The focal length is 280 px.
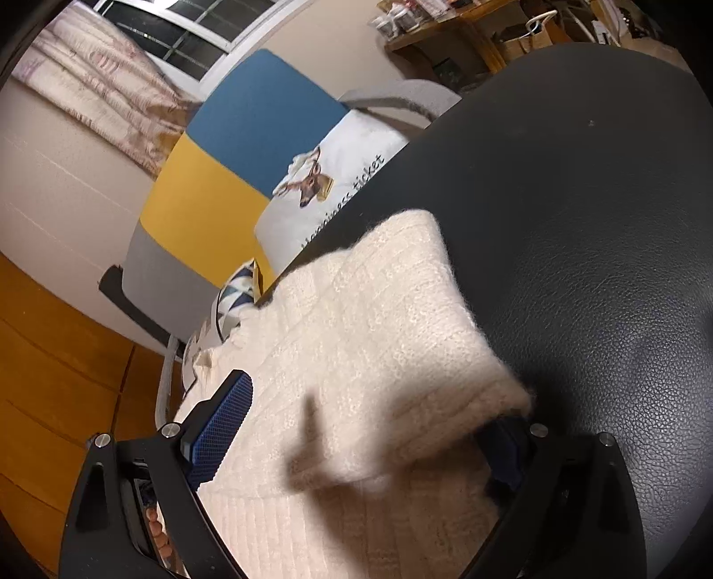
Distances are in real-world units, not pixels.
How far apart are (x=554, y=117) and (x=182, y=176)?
990mm

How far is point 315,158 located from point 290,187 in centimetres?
10.4

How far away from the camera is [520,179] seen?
0.150 metres

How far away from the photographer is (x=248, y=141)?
0.720 meters

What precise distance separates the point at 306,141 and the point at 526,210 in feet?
2.583

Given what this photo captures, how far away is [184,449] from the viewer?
6.2 cm

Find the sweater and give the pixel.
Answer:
(379, 321)

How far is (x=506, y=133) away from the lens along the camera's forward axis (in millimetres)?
176

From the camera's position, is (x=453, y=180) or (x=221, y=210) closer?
(x=453, y=180)

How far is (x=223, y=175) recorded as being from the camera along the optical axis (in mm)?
756

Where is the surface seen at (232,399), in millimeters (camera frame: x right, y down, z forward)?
(-47, 41, 95)

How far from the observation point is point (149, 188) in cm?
89.3

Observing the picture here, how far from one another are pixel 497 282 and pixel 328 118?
822 mm

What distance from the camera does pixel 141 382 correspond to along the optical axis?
1.186 meters

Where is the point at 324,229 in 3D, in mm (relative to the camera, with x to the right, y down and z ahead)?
(-33, -80, 325)

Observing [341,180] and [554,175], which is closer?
[554,175]

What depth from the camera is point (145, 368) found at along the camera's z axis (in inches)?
50.52
